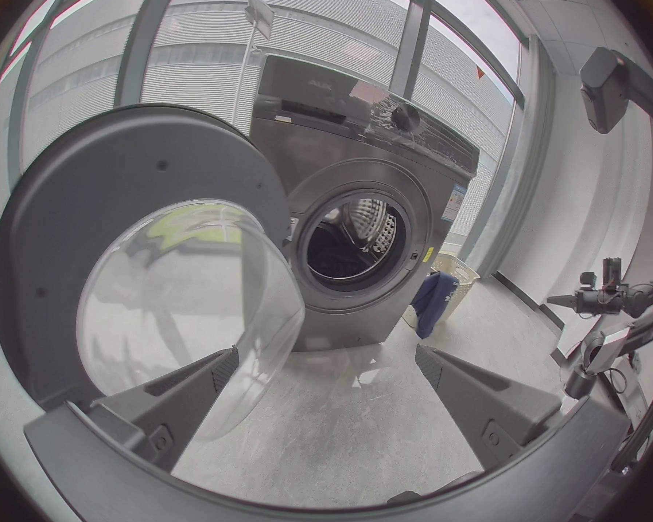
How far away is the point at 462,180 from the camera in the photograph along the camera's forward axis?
440mm

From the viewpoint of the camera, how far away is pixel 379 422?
513mm

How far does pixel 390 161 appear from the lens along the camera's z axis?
0.37 metres

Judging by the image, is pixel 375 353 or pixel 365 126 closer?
pixel 365 126

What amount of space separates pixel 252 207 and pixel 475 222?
7.648ft

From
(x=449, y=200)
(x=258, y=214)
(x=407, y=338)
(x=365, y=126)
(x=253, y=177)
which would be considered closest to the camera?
(x=253, y=177)

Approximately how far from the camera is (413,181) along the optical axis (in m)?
0.41

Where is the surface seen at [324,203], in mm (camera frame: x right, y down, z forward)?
(-5, -124, 400)

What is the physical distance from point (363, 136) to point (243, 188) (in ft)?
0.87

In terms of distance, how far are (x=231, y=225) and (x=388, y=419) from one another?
0.75 meters

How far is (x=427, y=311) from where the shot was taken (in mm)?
791

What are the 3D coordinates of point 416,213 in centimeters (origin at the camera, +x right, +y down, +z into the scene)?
(24.4, -12.7, 47.4)

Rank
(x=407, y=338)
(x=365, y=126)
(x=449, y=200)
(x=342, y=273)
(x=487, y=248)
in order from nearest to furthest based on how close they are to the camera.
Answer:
(x=365, y=126)
(x=449, y=200)
(x=342, y=273)
(x=407, y=338)
(x=487, y=248)

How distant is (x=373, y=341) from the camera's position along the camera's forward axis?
2.539 ft

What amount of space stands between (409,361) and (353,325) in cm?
36.7

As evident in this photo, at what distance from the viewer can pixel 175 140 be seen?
0.343ft

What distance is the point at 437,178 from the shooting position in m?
0.42

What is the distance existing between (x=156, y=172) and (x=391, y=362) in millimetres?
913

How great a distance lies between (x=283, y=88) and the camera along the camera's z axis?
0.796ft

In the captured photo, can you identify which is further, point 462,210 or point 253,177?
point 462,210

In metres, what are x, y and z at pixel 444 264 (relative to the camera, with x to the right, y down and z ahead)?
(0.745, 0.025, 1.078)

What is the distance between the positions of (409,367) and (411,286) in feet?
1.31

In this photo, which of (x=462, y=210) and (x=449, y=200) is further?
(x=462, y=210)
